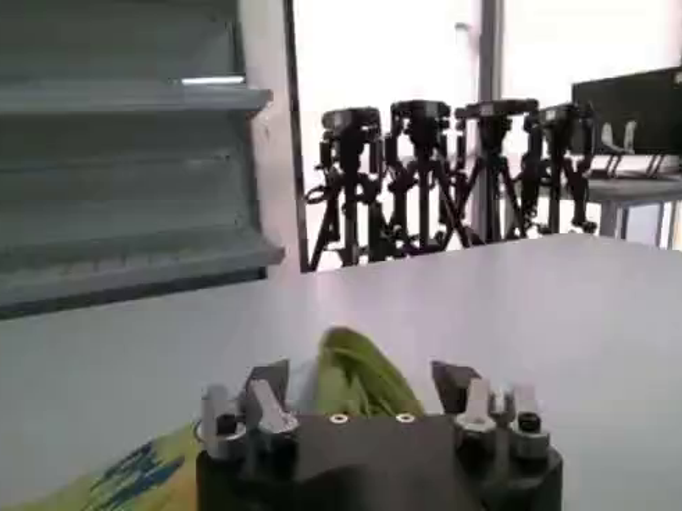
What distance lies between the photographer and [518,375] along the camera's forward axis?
353mm

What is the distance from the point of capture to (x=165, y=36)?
126.2cm

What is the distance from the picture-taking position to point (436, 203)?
1.54 meters

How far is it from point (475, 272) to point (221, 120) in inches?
38.07

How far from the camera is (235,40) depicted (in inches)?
53.00

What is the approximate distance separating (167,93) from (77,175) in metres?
0.44

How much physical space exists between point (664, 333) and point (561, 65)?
6.571 feet

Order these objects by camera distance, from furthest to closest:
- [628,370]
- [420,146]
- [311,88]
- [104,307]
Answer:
[311,88], [420,146], [104,307], [628,370]

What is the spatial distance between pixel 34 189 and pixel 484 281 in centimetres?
115.1

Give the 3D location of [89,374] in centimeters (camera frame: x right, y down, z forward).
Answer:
(-21.4, 10.1, 38.4)

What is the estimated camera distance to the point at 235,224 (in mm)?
1389

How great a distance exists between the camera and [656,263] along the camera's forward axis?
0.63m

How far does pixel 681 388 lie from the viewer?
0.33m

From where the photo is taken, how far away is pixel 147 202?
1279mm

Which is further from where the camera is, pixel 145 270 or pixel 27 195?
pixel 27 195

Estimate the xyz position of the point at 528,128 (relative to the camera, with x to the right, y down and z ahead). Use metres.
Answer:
(0.566, -0.383, 1.390)

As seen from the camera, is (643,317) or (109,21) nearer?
(643,317)

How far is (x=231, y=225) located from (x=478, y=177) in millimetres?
894

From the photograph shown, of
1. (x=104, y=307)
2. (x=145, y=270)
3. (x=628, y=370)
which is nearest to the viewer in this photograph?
(x=628, y=370)

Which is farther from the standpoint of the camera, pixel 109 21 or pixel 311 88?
pixel 311 88

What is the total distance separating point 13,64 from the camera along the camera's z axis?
1133mm

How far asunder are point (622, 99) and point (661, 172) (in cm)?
35.3

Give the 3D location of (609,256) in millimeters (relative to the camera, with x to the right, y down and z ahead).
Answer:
(399, 1, 683)
